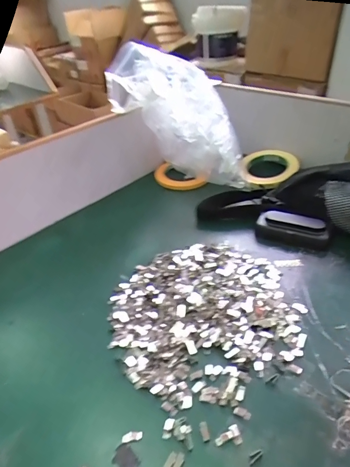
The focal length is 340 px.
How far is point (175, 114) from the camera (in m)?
0.53
